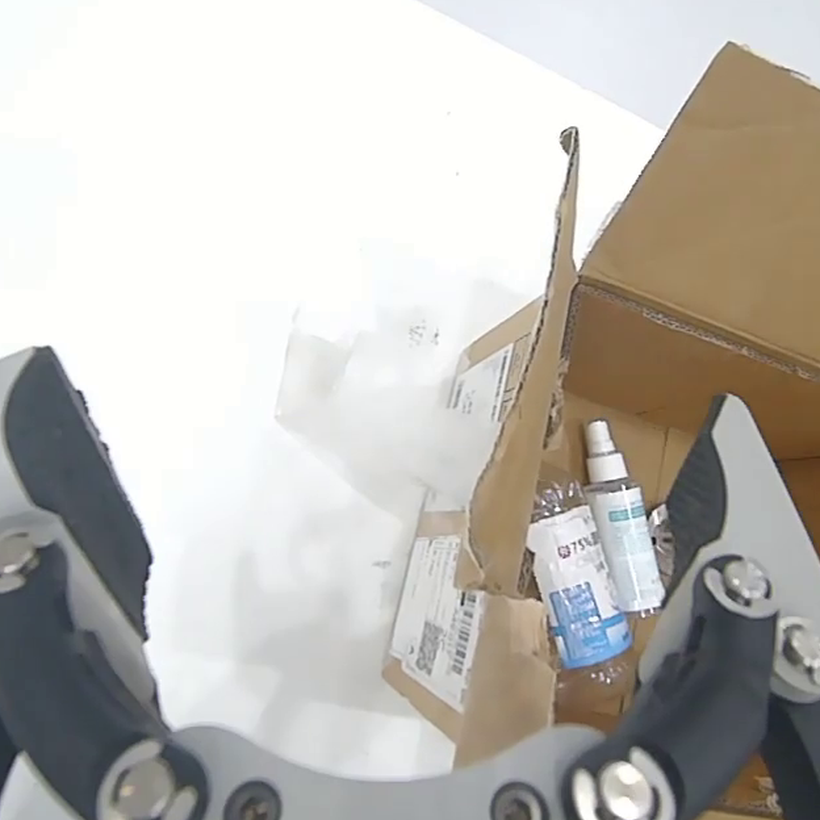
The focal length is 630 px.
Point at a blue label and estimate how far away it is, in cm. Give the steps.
Pixel: (586, 640)
Opposite edges: (575, 583), (601, 661)
Span in pixels = √((601 − 575)² + (661 − 583)²) = 82 px
Real span ≈ 4.8 cm
Depth = focal length × real span ÷ span in pixels = 630 × 4.8 ÷ 82 = 36.9 cm
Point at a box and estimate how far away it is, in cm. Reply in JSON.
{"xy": [790, 255], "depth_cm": 30.9}
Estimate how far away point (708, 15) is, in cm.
157.1
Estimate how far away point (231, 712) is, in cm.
38.0
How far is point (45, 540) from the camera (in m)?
0.08
